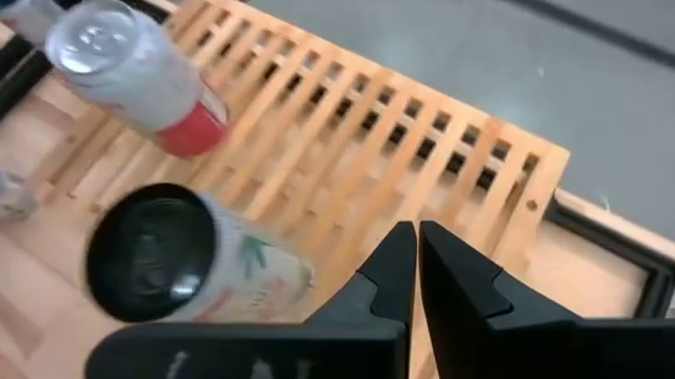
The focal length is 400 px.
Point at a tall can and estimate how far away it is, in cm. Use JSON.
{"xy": [29, 12], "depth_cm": 44.8}
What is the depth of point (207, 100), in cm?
30.2
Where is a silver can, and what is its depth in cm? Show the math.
Location: (16, 202)
Endpoints: (17, 175), (17, 220)
Size in pixels = 220 - 175 = 45 px
Physical size ≈ 5.8 cm
Depth = focal length × physical size / size in pixels = 400 × 5.8 / 45 = 51.6 cm
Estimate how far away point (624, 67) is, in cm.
148.0
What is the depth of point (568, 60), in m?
1.504
